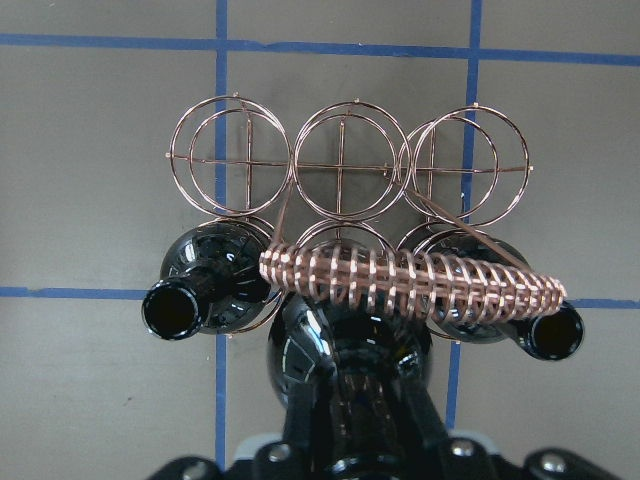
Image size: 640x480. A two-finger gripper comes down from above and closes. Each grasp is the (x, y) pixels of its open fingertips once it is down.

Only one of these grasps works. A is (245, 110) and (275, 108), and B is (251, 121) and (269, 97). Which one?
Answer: B

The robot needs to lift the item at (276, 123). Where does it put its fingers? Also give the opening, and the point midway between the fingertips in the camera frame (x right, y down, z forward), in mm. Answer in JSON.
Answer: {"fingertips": [[255, 124], [273, 99]], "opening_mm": 28, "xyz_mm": [-57, -116, 428]}

